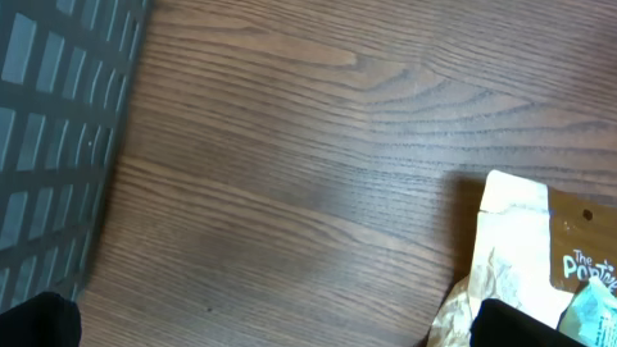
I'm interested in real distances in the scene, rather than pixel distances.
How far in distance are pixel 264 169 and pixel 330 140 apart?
0.177 ft

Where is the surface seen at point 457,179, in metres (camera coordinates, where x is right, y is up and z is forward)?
(0.109, -0.005, 0.318)

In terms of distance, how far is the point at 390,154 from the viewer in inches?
12.45

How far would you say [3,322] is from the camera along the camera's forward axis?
71 mm

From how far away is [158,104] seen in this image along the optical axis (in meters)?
0.311

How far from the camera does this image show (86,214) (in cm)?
26.5

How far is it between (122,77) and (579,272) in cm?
31.9

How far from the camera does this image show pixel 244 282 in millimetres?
316

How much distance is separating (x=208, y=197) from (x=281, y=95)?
3.77 inches

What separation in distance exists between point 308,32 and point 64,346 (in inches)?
10.68

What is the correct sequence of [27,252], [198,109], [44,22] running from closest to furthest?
1. [44,22]
2. [27,252]
3. [198,109]

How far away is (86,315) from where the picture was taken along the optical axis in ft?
1.031

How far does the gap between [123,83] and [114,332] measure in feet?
0.634

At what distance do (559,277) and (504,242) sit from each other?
1.41 inches

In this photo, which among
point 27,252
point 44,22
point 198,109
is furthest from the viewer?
point 198,109

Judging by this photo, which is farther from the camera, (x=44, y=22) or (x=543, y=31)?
(x=543, y=31)

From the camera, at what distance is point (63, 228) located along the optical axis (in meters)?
0.234

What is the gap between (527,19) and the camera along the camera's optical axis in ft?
1.037

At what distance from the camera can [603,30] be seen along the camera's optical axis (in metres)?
0.317

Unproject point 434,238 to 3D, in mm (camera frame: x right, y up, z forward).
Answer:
(92, -48, 319)

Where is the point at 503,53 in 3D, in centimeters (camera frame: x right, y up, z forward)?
(14.2, 8.8, 31.6)

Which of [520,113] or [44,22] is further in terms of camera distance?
[520,113]

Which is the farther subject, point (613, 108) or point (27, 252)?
point (613, 108)
